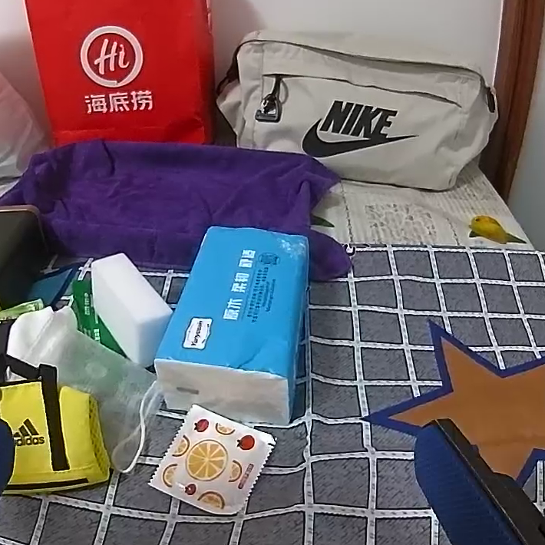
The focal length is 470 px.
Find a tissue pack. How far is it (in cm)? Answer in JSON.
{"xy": [228, 352], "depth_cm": 29.9}
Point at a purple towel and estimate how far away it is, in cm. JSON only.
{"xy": [147, 203], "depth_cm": 54.1}
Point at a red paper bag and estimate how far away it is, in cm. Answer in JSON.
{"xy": [121, 37], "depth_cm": 53.2}
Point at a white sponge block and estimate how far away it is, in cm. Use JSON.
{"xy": [130, 307], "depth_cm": 33.4}
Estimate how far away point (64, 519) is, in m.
0.267
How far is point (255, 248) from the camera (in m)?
0.377
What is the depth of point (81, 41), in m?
0.540
